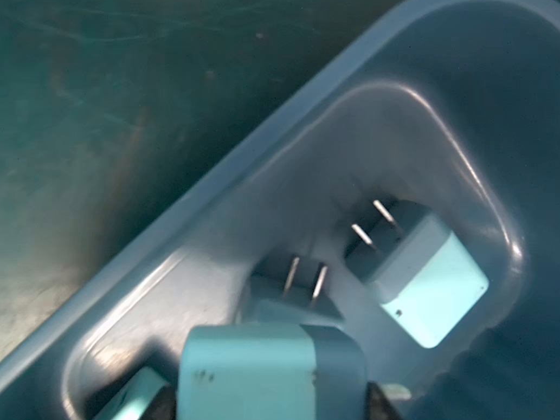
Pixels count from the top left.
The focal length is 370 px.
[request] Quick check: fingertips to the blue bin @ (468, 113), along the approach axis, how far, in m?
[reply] Estimated 0.102 m.
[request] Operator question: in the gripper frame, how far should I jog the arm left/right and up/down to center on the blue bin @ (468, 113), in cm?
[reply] The gripper should go 8.7 cm right and 5.0 cm up.
